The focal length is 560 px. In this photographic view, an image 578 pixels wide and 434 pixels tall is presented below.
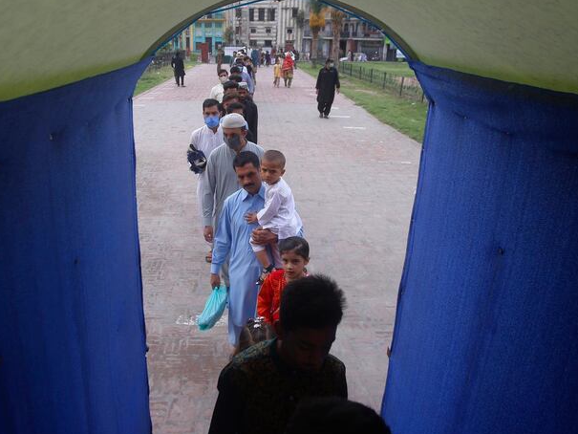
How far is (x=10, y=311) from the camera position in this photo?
1.55 meters

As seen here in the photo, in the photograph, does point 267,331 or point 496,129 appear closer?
point 496,129

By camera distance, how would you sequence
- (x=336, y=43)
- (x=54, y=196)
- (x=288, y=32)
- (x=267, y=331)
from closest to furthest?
(x=54, y=196)
(x=267, y=331)
(x=336, y=43)
(x=288, y=32)

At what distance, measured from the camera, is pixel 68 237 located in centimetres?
206

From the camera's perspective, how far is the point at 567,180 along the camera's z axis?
1865 millimetres

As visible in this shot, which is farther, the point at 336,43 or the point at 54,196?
the point at 336,43

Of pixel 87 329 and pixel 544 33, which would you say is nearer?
pixel 544 33

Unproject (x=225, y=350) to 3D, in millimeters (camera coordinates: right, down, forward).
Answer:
(-591, 1249, 5273)

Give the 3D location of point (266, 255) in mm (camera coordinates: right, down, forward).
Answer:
(-165, 278, 4043)

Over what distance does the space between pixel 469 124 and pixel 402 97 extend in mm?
24483

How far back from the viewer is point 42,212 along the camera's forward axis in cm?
181

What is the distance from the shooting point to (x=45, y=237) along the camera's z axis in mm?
1827

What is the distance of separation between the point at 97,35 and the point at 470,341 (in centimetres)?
194

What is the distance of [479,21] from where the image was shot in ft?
6.44

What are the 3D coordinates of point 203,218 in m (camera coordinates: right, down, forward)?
(-0.80, 0.01, 5.26)

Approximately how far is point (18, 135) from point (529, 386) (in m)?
1.88

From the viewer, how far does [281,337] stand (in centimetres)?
207

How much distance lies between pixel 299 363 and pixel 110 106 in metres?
1.57

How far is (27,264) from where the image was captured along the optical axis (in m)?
1.68

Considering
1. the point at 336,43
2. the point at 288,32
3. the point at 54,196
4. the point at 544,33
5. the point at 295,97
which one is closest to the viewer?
the point at 544,33

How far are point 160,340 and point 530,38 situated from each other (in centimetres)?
451

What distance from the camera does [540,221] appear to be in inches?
78.7

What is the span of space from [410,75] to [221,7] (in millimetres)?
37425
